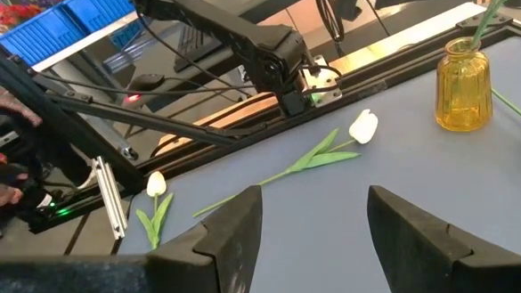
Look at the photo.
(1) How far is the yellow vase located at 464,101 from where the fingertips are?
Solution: Approximately 32.7 cm
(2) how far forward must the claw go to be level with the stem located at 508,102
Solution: Approximately 27.4 cm
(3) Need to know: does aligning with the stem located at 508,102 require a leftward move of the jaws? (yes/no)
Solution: No
